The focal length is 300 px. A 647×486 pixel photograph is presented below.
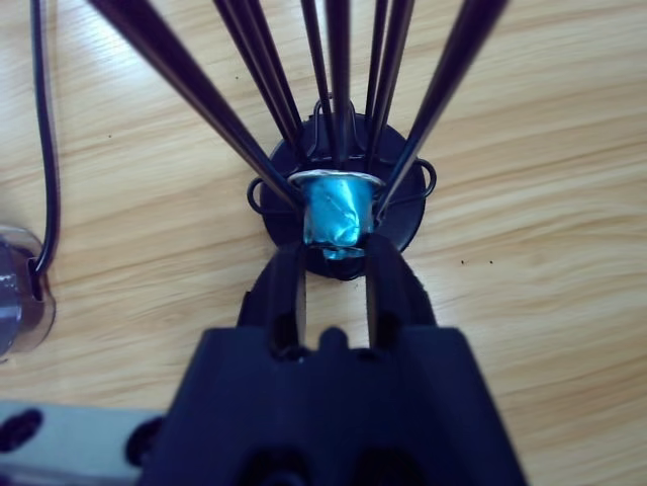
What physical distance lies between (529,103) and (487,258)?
0.371 feet

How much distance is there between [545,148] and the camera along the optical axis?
20.7cm

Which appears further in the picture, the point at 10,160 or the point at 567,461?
the point at 10,160

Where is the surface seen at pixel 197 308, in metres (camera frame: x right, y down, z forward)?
(-0.093, 0.035, 0.208)

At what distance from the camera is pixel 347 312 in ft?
0.67

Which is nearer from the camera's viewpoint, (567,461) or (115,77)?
(567,461)

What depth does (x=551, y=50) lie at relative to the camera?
0.21 m

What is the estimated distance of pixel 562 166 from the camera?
0.675ft

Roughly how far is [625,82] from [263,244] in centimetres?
28.5

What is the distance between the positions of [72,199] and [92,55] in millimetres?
111

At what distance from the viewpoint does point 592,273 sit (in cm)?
20.1

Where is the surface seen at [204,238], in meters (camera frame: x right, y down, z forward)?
(-0.089, -0.013, 0.211)

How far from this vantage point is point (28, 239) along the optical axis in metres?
0.21

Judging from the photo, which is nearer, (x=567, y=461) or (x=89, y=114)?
(x=567, y=461)

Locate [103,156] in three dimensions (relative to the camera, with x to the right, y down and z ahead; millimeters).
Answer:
(-166, -73, 216)

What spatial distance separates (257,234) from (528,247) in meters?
0.19

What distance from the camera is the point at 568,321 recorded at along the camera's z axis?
0.657 feet

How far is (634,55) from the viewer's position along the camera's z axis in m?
0.21

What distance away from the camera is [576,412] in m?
0.20

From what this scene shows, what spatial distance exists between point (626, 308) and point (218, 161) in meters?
0.30

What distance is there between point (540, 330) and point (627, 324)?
0.06m
